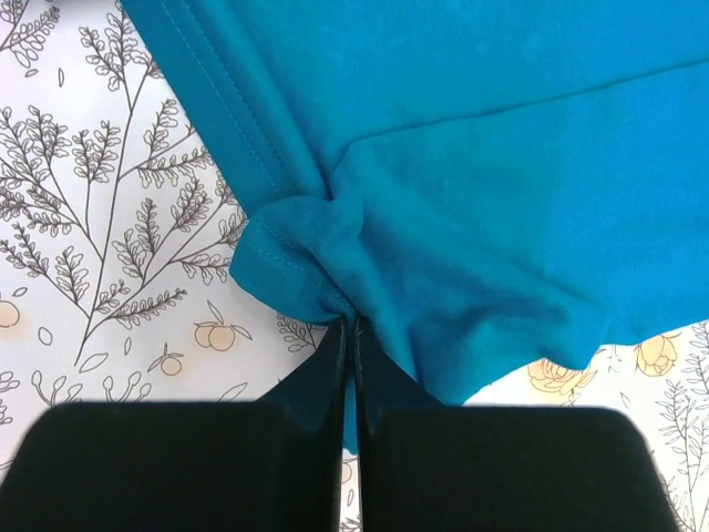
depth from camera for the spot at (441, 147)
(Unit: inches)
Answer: 5 inches.
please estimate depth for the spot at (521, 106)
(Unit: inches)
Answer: 5 inches.
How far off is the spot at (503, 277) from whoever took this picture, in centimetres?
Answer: 15 centimetres.
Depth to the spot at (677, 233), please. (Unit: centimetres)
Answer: 15 centimetres.
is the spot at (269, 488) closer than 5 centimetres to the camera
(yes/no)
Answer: Yes.
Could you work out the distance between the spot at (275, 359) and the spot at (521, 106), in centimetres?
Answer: 12 centimetres.
